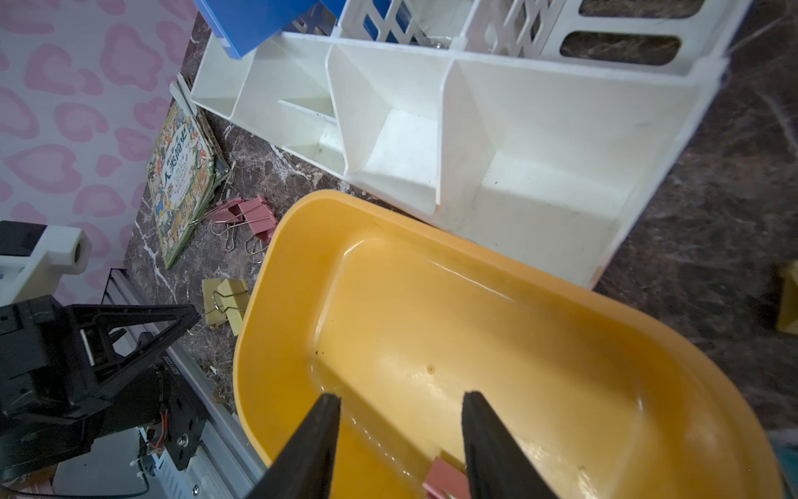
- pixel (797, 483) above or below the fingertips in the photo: below
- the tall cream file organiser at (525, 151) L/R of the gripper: right
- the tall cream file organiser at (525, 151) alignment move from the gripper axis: right: 77 mm and up: 62 mm
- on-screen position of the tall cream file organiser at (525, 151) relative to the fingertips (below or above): above
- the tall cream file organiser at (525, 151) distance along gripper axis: 114 mm
